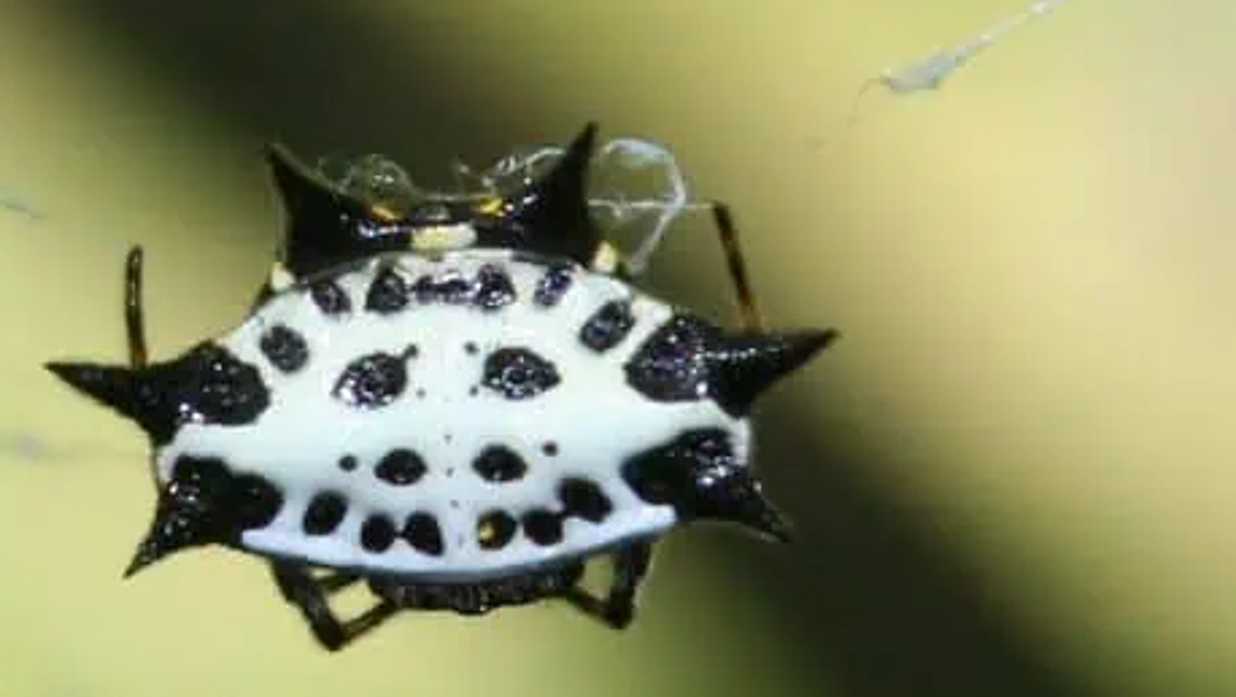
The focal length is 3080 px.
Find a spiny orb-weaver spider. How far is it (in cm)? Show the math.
Position in the image: (452, 406)
Endpoints: (63, 379), (829, 341)
Size in pixels = √((829 − 63)² + (379 − 341)²) = 767 px
Physical size ≈ 1.2 cm
Depth = focal length × physical size / size in pixels = 3080 × 1.2 / 767 = 4.8 cm
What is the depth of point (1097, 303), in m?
0.057
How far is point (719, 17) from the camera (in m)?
0.054
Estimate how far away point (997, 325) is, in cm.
5.7
